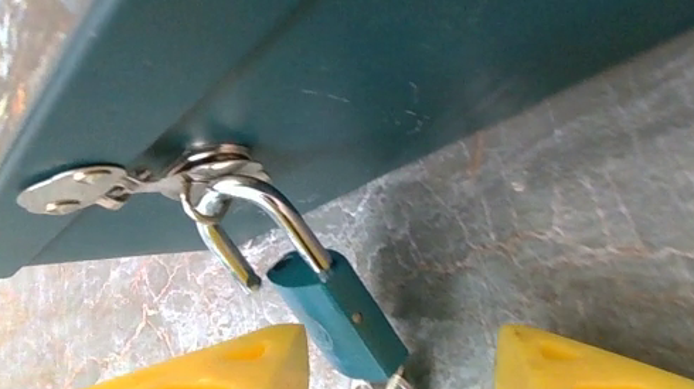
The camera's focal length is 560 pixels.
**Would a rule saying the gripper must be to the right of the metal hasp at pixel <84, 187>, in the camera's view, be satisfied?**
yes

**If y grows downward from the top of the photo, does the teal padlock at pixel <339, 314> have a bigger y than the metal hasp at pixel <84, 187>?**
yes

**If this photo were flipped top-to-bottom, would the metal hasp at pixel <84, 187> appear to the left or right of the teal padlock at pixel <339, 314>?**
left

